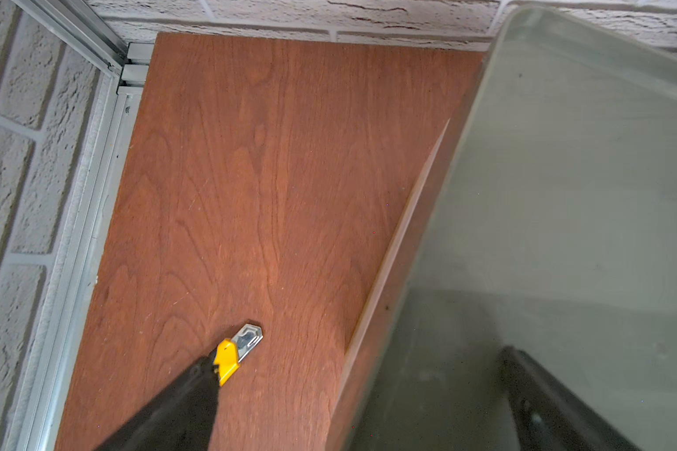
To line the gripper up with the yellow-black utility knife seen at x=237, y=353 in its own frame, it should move 12 centimeters left and 17 centimeters down.
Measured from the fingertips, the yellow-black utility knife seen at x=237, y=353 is 24 centimeters away.
